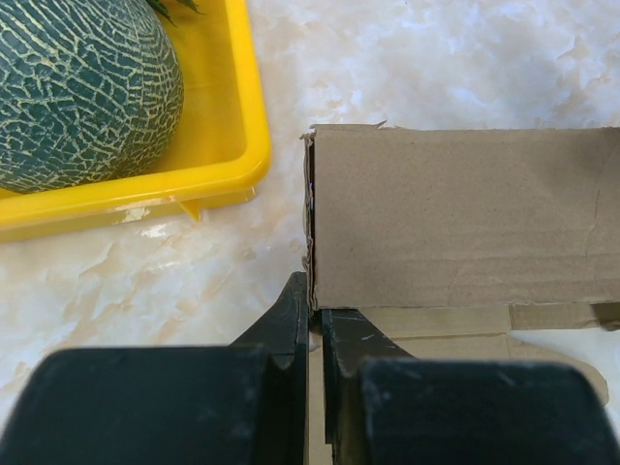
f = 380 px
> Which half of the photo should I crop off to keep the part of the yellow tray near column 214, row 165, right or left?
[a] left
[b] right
[b] right
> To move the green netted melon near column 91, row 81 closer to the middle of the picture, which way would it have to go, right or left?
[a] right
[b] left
[a] right
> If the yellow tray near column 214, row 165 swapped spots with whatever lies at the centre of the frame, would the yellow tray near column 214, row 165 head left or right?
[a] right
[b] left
[a] right
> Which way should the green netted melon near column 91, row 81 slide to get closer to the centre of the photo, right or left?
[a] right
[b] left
[a] right
